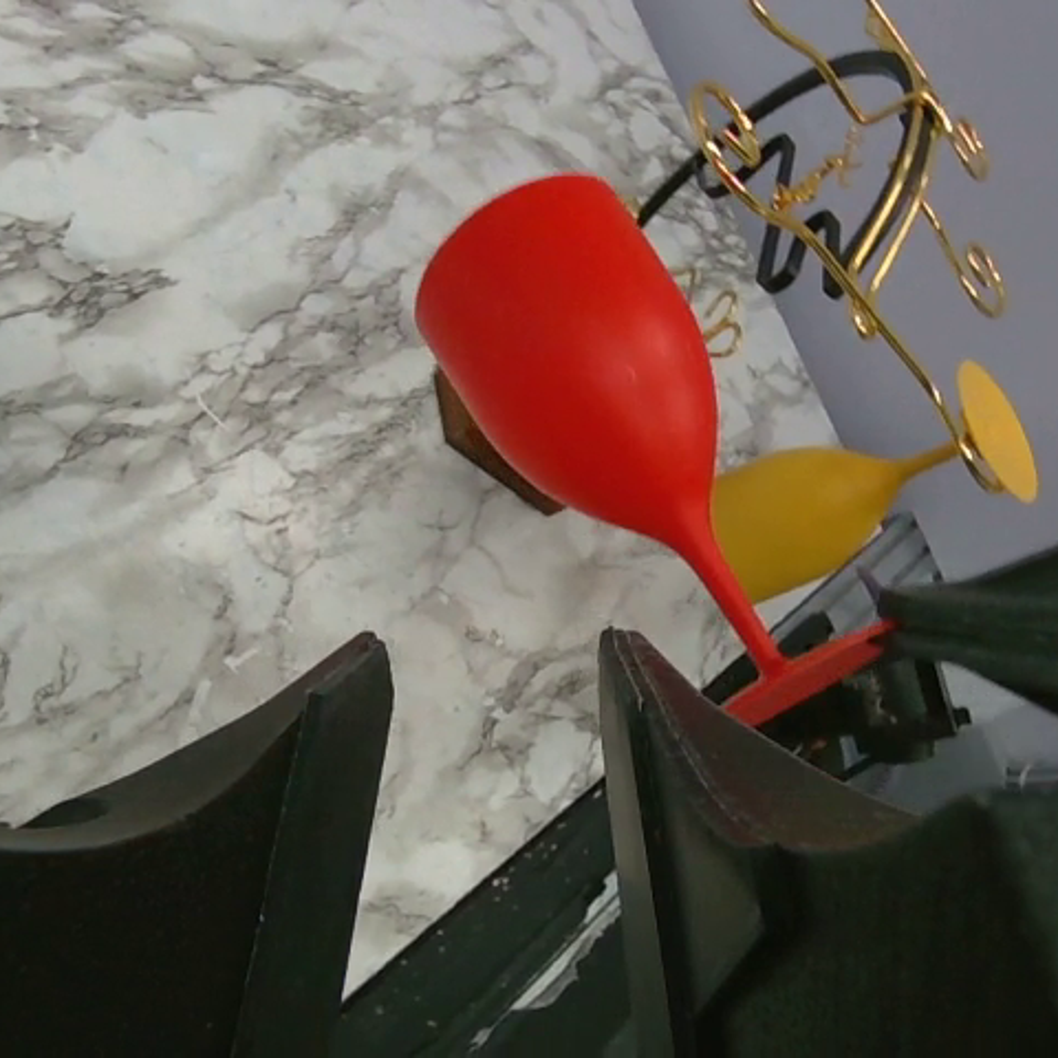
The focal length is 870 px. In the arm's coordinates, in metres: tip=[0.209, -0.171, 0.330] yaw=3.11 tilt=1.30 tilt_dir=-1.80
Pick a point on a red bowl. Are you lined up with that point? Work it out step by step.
Red bowl: pixel (580, 364)
Where the gripper would land if it went straight down: (106, 782)
Offset right in the picture ≈ 0.057 m
Offset up in the picture ≈ 0.099 m
Picture right, in the arm's axes = (cos(yaw), sin(yaw)) = (cos(3.11), sin(3.11)) = (-1.000, 0.032)
Picture up, in the arm's axes = (-sin(yaw), cos(yaw)) = (-0.032, -1.000)
Move = offset right · picture right + offset up · picture up = 0.057 · (-1.000, 0.032) + 0.099 · (-0.032, -1.000) = (-0.060, -0.097) m
New position = tip + move = (0.209, -0.171) + (-0.060, -0.097) = (0.149, -0.268) m
Length of the move = √((-0.060)² + (-0.097)²) = 0.114 m
Lined up (within 0.02 m)? 0.114 ≥ 0.02, so no
